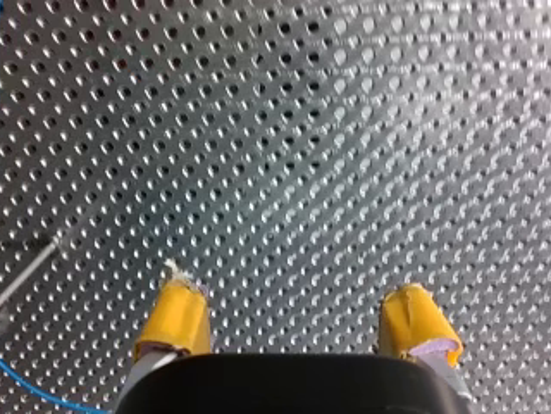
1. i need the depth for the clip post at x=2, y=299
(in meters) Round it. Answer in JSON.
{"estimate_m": 0.35}
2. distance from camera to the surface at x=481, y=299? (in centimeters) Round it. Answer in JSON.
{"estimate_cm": 45}
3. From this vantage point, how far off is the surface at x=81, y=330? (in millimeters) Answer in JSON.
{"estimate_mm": 468}
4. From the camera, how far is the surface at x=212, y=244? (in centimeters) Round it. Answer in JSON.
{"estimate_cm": 43}
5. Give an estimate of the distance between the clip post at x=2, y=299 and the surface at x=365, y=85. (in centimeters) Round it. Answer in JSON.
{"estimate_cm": 29}
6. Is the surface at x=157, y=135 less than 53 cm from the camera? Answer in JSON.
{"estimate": true}
